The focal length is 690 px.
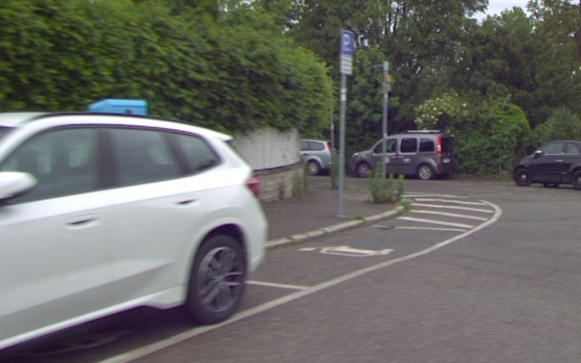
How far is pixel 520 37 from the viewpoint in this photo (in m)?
30.4

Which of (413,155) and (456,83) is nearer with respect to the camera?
(413,155)

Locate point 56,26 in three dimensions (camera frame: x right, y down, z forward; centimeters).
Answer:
(-296, -192, 913)

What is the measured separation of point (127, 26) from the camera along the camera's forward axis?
400 inches

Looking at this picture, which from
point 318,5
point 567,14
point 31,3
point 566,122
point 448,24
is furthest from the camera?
point 567,14

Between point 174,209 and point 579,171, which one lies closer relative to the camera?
point 174,209

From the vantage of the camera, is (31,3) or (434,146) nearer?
(31,3)

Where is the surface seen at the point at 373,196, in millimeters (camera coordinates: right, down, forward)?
(1803, 318, 14859)

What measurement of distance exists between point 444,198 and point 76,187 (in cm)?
1163

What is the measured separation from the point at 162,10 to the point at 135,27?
32.9 inches

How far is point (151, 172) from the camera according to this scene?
5.42m

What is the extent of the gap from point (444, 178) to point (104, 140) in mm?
19761

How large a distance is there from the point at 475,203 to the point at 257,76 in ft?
17.4

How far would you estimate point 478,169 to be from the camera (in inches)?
1071

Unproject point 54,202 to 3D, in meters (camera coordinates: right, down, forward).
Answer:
(-1.44, 0.11, 4.48)

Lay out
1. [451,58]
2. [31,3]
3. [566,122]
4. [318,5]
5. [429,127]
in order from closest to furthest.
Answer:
[31,3] < [566,122] < [429,127] < [318,5] < [451,58]

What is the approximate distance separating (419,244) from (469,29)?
911 inches

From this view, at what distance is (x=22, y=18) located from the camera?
28.8 ft

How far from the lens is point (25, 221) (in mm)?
4278

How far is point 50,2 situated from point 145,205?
17.0 feet

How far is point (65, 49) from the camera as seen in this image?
30.4 ft

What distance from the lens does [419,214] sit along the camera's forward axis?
13.0 meters

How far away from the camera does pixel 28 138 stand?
4.56 m
